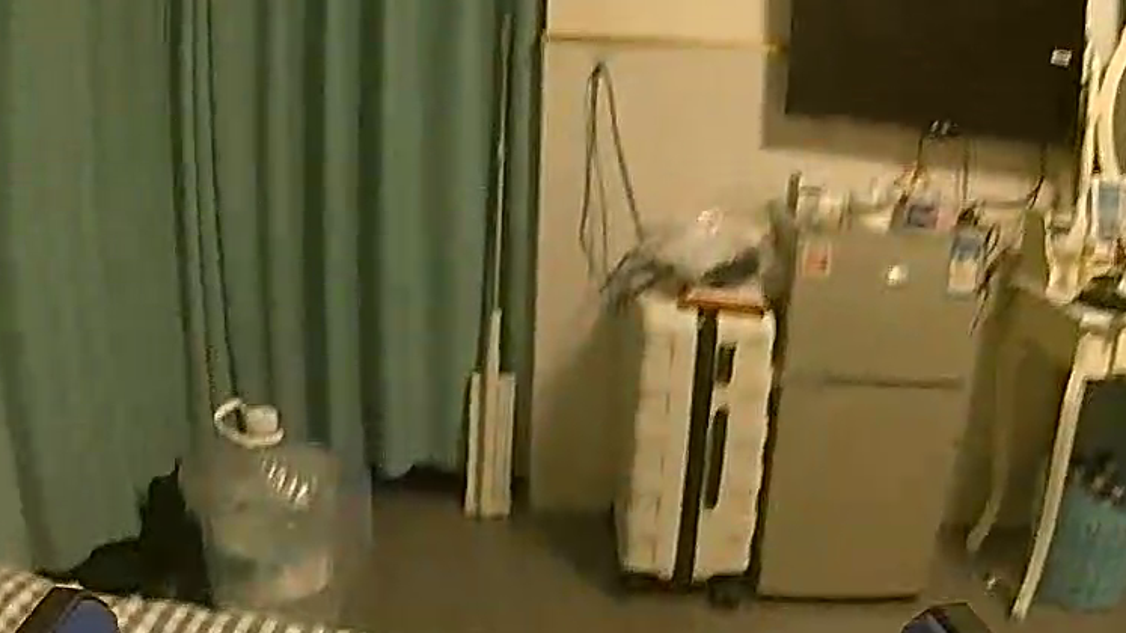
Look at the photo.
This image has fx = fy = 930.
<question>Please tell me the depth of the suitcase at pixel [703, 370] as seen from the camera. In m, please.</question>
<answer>1.725 metres</answer>
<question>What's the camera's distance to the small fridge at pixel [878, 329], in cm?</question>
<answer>170.4 centimetres</answer>
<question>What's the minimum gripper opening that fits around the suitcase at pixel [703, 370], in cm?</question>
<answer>26.9 centimetres</answer>
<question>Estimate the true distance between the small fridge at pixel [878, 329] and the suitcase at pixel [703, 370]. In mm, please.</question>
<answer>357 millimetres</answer>
